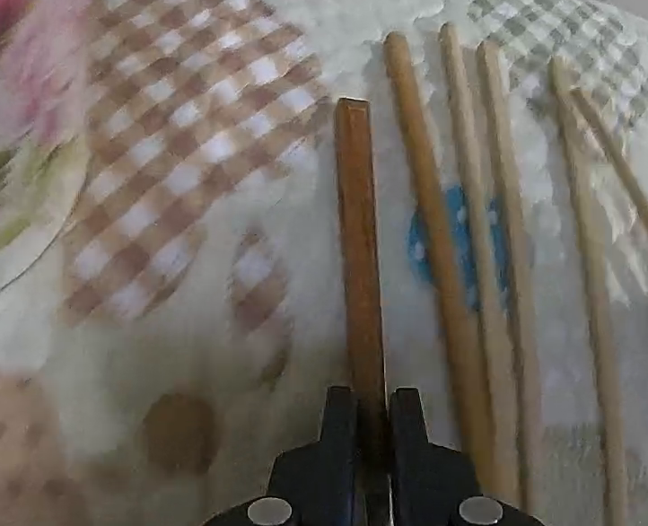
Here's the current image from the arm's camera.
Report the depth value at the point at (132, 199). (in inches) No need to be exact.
6
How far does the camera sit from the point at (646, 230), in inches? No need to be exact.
7
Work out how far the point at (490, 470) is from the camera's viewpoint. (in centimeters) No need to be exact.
13
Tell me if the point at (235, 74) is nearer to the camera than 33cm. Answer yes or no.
yes
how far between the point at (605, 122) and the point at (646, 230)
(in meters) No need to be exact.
0.05
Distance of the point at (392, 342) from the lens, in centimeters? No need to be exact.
14
